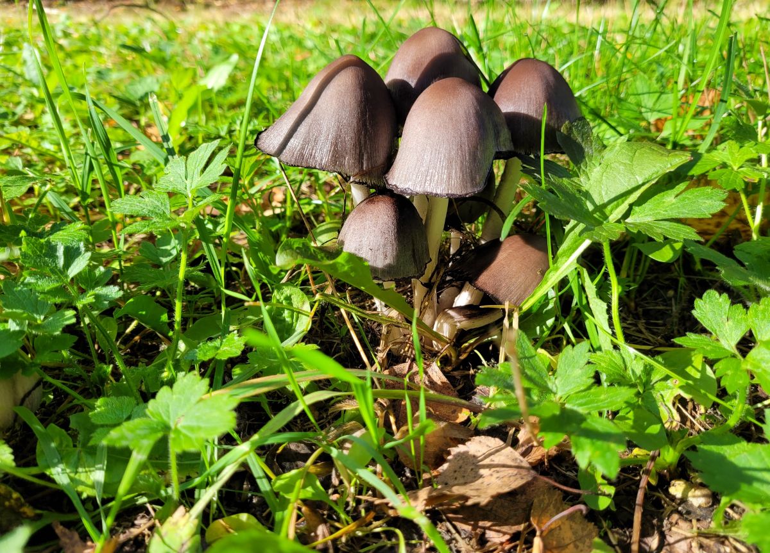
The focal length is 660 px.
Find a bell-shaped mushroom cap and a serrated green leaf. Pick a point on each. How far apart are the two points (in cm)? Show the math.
Bell-shaped mushroom cap: pixel (338, 123), depth ≈ 23.8 cm
Serrated green leaf: pixel (627, 173), depth ≈ 24.1 cm
Difference across the image ≈ 10.7 cm
Depth difference = 24.1 − 23.8 = 0.3 cm
Straight-line distance = √(difference across the image² + depth difference²) = √(10.7² + 0.3²) = 10.7 cm
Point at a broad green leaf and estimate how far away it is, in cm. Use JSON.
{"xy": [340, 271], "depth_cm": 22.5}
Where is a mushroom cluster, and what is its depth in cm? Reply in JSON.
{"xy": [428, 163], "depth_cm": 22.8}
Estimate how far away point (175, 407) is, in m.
0.184
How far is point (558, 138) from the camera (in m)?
0.247
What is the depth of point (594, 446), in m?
0.177
